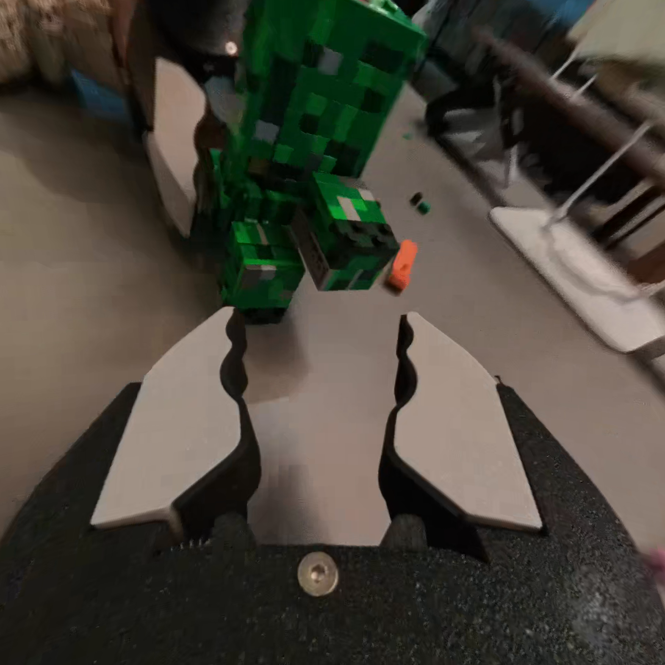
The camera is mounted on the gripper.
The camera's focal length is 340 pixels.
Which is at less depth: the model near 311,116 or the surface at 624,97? Between the model near 311,116 and the surface at 624,97, the one that comes first in depth is the model near 311,116.
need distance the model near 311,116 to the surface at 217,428 The Euclidean distance from the model near 311,116 to the surface at 217,428 measures 14.3 cm.
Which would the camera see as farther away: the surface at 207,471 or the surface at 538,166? Depth comparison of the surface at 207,471 and the surface at 538,166: the farther is the surface at 538,166.
